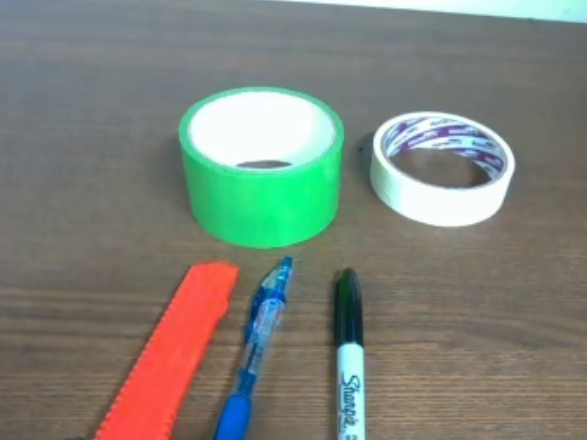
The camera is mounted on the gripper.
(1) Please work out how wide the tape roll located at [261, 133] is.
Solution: Approx. 8.2 cm
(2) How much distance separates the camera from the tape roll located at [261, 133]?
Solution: Approx. 35.8 cm
